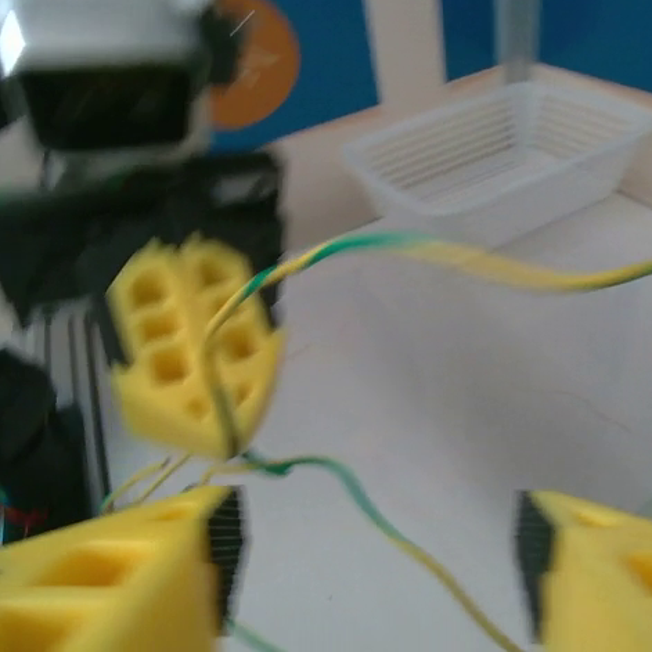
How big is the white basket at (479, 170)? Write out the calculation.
Real size ≈ 35.8 cm
Edge pixels: (377, 210), (644, 110)
Size in the image = √((644 − 377)² + (210 − 110)²) = 285 px
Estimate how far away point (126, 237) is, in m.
0.165
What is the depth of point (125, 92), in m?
0.132
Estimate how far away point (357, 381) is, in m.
0.544
